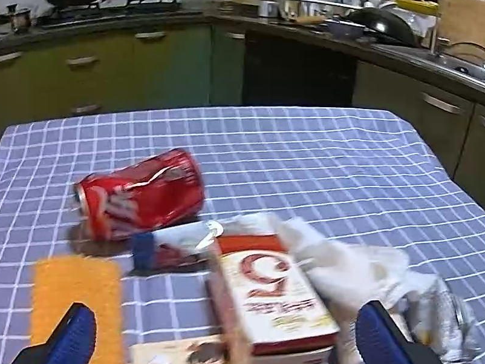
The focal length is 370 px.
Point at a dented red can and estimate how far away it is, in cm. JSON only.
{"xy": [158, 191], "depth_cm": 31.1}
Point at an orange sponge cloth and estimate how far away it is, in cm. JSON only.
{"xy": [65, 281], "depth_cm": 24.4}
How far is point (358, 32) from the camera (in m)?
1.100
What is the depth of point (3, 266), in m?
0.288
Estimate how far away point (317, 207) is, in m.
0.384
